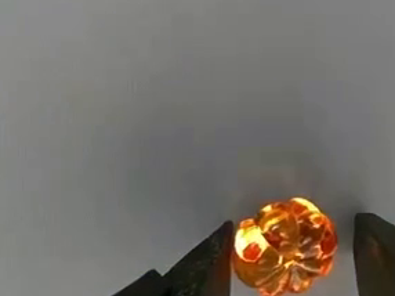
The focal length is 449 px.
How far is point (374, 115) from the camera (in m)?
0.102
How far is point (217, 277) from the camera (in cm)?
8.0
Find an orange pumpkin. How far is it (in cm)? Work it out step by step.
Location: (282, 246)
Endpoints: (241, 279), (329, 217)
Size in pixels = sqrt((329 - 241)^2 + (279 - 217)^2) = 108 px
True size ≈ 2.5 cm
Distance = focal length * true size / size in pixels = 449 * 2.5 / 108 = 10.4 cm
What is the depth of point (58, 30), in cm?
9.4
